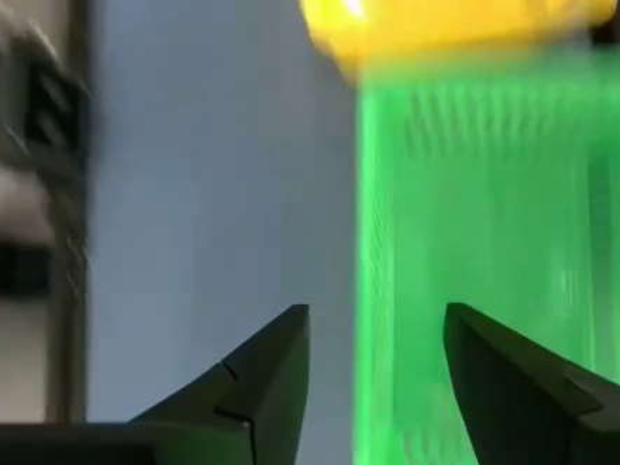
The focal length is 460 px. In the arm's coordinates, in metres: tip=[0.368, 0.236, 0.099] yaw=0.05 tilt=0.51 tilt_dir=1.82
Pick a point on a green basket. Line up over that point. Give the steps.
Green basket: at (533, 268)
Where the gripper would land: (394, 325)
Offset right in the image ≈ 0.061 m
Offset up in the image ≈ 0.024 m
Image right, in the arm's axes = (cos(yaw), sin(yaw)) = (cos(0.05), sin(0.05)) = (0.999, 0.050)
Image up, in the arm's axes = (-sin(yaw), cos(yaw)) = (-0.050, 0.999)
Move = offset right × image right + offset up × image up = 0.061 × (0.999, 0.050) + 0.024 × (-0.050, 0.999) = (0.060, 0.027) m
Target = tip + move = (0.368, 0.236) + (0.060, 0.027) = (0.428, 0.263) m
Length of the move = √(0.060² + 0.027²) = 0.066 m
Already lined up (within 0.02 m)? 0.066 ≥ 0.02, so no
